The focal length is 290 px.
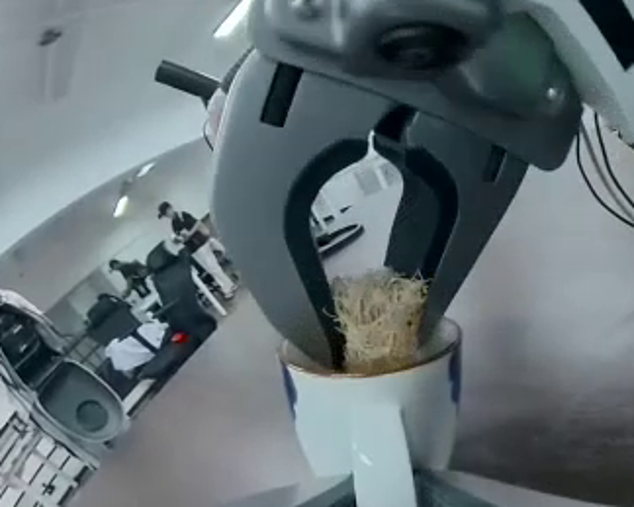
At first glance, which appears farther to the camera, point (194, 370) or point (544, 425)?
point (194, 370)

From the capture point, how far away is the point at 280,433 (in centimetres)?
24.0

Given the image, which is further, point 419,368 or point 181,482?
point 181,482

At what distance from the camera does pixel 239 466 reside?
0.753 ft

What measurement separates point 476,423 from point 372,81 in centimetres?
18.4

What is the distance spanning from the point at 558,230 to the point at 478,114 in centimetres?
28.3

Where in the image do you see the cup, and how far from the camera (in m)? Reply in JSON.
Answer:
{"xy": [337, 404], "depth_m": 0.087}

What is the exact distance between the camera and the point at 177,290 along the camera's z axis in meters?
2.16

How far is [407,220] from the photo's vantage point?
13.3 cm

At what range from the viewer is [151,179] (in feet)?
14.73

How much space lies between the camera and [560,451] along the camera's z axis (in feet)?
0.31

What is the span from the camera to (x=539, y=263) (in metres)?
0.24

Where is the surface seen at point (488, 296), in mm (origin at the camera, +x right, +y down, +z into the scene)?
(161, 35, 246)

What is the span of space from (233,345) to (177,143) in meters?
4.07

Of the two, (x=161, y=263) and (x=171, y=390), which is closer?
(x=171, y=390)

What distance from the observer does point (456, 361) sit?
0.09m

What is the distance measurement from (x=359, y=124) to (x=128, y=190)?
5.33 m

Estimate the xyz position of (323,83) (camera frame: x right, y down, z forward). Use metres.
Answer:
(0.000, -0.055, 0.094)
